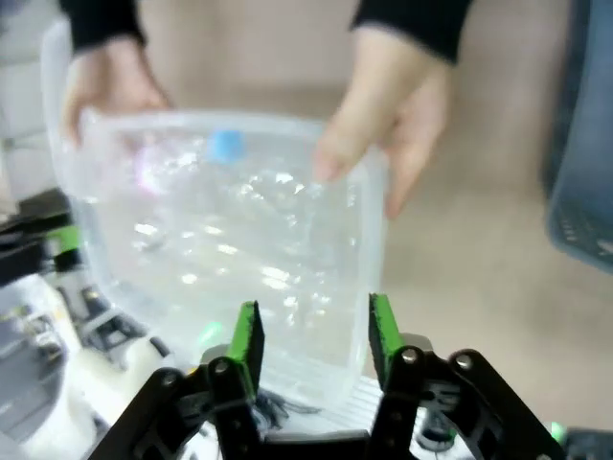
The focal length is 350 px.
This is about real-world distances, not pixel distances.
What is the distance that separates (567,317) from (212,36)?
0.581m

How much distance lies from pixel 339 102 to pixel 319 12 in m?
0.108

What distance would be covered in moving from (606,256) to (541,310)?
0.163 meters

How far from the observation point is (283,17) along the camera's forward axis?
1.169ft

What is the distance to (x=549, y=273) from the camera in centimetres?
32.5

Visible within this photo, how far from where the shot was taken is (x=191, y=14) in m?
0.410

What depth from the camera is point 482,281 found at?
37.0 cm

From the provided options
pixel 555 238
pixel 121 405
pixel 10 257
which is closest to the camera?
pixel 555 238

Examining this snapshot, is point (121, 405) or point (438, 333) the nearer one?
point (438, 333)

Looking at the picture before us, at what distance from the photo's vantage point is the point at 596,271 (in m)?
0.293

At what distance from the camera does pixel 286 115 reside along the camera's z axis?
40.9cm

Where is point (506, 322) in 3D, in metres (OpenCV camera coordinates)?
(0.244, 0.105, 0.371)

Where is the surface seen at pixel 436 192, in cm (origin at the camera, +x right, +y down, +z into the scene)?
(14.1, -4.9, 36.0)

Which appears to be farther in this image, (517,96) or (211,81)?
(211,81)

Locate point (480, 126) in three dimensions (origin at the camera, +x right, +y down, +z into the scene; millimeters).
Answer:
(175, -112, 310)

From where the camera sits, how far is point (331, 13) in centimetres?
33.0

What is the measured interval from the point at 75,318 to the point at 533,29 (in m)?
2.110

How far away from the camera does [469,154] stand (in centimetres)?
32.6

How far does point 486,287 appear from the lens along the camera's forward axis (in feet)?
1.214

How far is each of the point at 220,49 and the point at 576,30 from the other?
0.425 meters

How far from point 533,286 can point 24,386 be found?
4902 millimetres

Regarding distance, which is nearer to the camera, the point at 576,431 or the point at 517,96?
the point at 517,96

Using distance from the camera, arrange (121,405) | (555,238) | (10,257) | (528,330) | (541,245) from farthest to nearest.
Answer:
(121,405)
(528,330)
(541,245)
(10,257)
(555,238)
